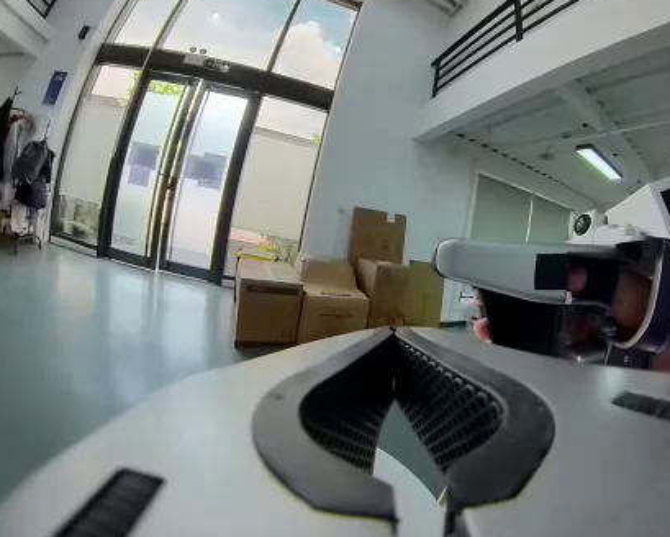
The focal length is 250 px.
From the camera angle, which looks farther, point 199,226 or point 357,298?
point 199,226

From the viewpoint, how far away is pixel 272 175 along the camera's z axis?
9.514 ft

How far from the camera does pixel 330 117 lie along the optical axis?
2.574 m

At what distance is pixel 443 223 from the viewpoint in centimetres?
309.1

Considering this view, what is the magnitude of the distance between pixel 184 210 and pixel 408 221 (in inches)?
109.07

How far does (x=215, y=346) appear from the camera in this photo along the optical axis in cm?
176.2

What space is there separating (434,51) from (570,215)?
4378 millimetres

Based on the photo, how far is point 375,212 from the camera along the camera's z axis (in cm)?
266.8

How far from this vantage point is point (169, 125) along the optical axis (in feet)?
8.274

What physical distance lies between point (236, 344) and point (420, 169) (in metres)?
2.781

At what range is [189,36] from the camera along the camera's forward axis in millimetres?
2245

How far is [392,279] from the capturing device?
234.3cm

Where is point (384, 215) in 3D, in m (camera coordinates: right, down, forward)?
(0.541, -0.588, 2.678)

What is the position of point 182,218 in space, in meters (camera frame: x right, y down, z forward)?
(-1.855, -0.518, 2.837)

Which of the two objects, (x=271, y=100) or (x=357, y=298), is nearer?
(x=357, y=298)

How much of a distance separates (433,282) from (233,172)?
2.826 meters

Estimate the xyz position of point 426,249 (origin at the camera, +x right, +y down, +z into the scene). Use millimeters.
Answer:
(1202, -221, 3117)

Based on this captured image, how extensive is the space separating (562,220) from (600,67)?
4.176 meters

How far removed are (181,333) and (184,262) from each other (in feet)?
4.662

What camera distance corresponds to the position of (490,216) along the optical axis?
3.239m

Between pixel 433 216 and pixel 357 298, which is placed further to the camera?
pixel 433 216
